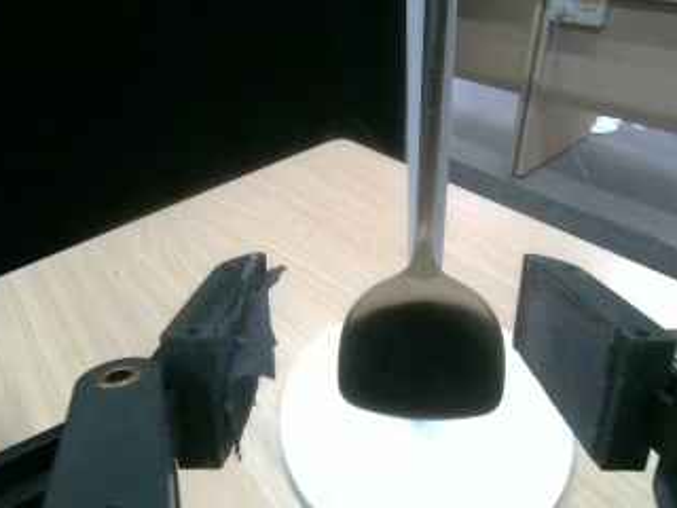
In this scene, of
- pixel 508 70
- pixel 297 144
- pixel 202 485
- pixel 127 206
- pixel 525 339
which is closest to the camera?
pixel 525 339

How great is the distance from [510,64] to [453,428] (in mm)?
1762

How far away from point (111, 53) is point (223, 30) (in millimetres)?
288

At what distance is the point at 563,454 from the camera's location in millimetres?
303

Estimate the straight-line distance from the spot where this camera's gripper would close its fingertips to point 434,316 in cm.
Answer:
9.8

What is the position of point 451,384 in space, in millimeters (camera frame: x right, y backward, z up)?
(54, -216, -62)

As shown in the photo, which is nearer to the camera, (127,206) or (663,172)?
(127,206)

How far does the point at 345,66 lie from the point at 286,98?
30.0 cm

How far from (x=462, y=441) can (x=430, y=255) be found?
0.615ft

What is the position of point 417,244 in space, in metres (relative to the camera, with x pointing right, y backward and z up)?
(0.032, -0.187, 0.004)

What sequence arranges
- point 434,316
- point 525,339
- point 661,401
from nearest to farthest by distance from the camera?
point 661,401
point 525,339
point 434,316

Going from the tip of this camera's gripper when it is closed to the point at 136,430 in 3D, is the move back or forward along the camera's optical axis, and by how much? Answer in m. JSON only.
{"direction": "back", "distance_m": 0.056}

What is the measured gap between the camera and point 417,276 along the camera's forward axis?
20.2cm

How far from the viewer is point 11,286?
500mm

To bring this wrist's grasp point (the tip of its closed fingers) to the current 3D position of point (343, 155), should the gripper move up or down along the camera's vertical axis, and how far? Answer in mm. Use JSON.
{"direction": "up", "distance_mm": 154}

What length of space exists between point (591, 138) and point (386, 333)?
245.9 cm

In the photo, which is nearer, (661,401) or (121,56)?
(661,401)

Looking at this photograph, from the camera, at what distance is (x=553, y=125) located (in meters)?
1.935

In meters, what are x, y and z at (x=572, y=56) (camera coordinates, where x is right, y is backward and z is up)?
(0.822, -1.584, 0.695)

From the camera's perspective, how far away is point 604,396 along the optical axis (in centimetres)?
7.2

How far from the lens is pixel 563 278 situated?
0.087 meters

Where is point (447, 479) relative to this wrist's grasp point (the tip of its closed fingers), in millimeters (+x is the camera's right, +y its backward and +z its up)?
(59, -184, -140)

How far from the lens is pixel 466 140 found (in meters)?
2.318

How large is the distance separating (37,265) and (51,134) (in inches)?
21.28

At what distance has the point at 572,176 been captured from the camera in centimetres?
197.9

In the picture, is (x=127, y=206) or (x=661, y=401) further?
(x=127, y=206)

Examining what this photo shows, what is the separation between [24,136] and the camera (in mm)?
902
